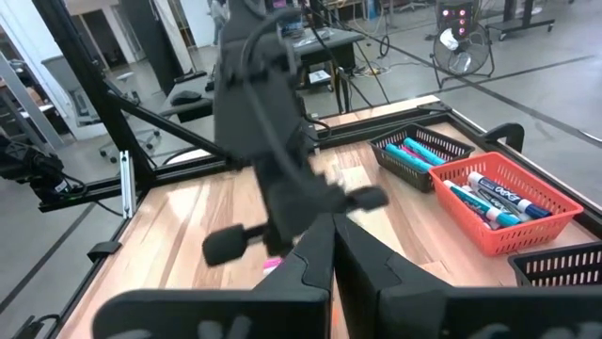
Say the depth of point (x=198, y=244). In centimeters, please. About 52.3 centimetres from the camera.
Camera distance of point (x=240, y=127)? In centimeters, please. About 21.7 centimetres.
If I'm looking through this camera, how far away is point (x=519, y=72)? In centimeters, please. Around 303.0 centimetres.
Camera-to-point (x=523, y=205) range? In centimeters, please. Roughly 39.4 centimetres.
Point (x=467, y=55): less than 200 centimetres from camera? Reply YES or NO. NO.
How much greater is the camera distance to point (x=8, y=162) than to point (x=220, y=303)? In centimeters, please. Point (x=8, y=162) is farther by 62.3 centimetres.
